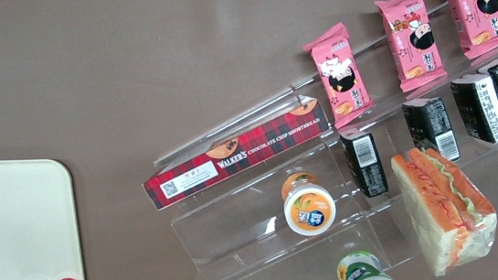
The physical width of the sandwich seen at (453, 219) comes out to 0.065 metres.
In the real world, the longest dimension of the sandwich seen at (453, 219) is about 0.116 metres.
